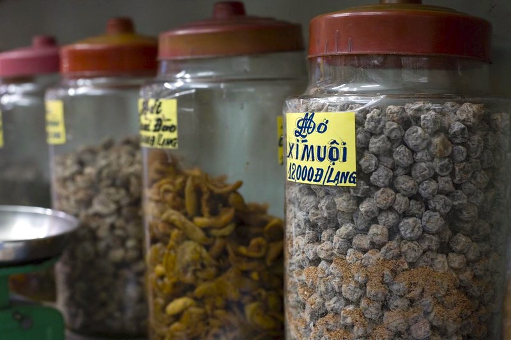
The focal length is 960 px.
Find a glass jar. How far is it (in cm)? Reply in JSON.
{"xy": [102, 179], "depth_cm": 105.8}
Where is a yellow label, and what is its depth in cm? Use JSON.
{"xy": [321, 148], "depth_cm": 80.0}
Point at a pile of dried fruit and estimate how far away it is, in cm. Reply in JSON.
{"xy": [102, 239], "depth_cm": 106.7}
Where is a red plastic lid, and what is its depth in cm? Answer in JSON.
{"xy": [112, 52], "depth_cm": 105.4}
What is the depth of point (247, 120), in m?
0.940
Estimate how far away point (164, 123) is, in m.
0.947
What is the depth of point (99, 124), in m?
1.095
